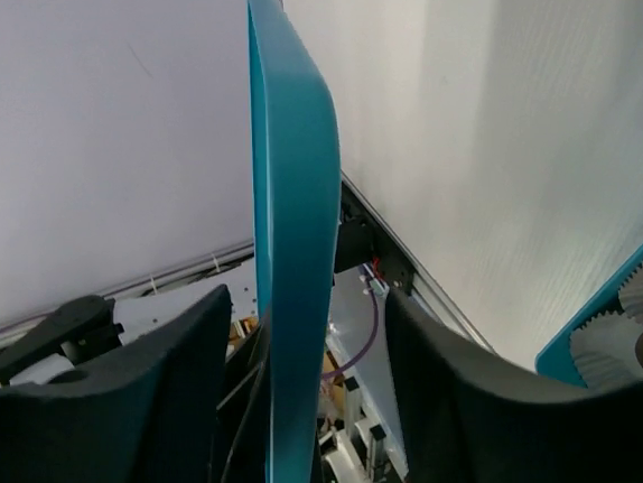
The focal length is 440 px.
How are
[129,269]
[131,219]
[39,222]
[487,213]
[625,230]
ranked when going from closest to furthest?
[625,230], [487,213], [39,222], [131,219], [129,269]

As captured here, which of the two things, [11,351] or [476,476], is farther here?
[11,351]

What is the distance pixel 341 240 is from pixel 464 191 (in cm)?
21.8

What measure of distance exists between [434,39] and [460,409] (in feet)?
1.16

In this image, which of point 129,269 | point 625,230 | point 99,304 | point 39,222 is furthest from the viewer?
point 129,269

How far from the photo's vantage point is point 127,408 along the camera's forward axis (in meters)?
0.06

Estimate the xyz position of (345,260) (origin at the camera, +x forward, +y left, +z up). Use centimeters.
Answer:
(58.1, -3.2, -2.5)

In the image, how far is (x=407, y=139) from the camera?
44.6 centimetres

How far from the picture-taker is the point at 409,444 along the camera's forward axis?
97 millimetres

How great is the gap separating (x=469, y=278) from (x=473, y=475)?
381 mm

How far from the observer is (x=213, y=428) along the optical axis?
102mm

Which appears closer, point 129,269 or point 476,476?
point 476,476

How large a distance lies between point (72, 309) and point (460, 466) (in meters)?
0.53

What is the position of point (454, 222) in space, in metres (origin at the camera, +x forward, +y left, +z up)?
(0.417, -0.126, 0.018)

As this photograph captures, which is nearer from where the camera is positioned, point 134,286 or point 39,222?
point 39,222

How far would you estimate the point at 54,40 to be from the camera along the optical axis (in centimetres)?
56.9

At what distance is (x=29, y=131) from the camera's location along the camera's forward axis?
0.63m

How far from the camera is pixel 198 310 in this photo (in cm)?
11.0

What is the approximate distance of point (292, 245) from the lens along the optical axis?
0.264 ft

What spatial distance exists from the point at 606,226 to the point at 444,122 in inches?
6.37

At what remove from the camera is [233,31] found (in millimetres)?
662

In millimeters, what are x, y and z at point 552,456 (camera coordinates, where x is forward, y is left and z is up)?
(44, -23, -22)

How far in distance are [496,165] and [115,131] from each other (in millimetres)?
588
